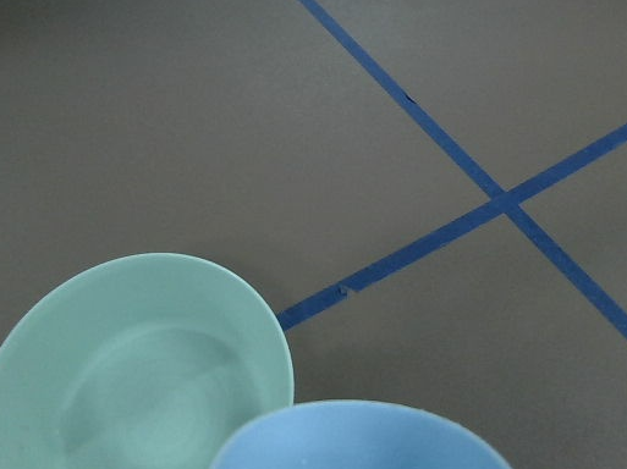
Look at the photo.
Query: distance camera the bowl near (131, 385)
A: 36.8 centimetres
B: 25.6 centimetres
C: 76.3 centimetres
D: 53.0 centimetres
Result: B
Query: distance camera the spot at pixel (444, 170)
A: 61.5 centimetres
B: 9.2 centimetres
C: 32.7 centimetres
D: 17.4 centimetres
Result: C
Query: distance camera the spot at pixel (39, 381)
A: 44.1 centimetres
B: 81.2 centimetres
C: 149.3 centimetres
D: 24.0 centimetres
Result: D
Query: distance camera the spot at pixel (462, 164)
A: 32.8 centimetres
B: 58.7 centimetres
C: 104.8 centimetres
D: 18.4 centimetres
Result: A
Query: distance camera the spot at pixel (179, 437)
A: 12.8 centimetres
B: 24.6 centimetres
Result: B
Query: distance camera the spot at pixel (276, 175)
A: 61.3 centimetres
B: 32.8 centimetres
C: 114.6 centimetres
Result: B
